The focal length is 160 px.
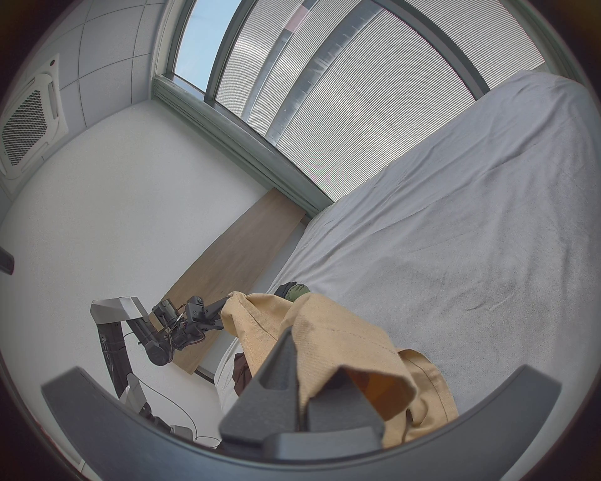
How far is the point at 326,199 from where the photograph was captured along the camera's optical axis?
135.9 cm

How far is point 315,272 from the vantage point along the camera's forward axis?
26.39 inches

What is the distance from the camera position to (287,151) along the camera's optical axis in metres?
1.299

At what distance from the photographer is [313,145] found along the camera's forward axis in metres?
1.166

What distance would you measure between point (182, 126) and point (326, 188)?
1.655 metres

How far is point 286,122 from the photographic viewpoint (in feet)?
3.692

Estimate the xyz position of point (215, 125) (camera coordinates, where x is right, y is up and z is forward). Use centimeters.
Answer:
(-76.3, 103.5, 117.1)

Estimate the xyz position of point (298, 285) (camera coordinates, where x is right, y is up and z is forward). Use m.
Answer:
(-0.004, -0.175, 0.620)

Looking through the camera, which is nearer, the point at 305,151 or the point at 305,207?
the point at 305,151

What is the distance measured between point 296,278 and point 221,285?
509 mm

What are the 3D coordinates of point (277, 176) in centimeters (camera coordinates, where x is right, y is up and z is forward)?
(-19.6, 55.2, 134.2)

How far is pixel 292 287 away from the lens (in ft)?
2.081

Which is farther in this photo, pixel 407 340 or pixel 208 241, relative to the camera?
pixel 208 241

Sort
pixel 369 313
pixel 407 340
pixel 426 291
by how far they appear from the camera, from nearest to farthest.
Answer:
pixel 407 340
pixel 426 291
pixel 369 313

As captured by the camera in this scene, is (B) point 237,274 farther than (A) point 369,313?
Yes

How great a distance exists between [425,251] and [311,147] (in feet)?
3.895

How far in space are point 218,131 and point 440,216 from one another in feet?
5.503

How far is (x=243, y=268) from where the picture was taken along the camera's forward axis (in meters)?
1.050

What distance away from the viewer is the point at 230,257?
1.036m

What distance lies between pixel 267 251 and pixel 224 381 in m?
0.854

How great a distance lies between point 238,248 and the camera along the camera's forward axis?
42.84 inches

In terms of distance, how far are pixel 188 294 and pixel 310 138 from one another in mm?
1373

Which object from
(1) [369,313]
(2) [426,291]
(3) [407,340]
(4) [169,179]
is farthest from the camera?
(4) [169,179]
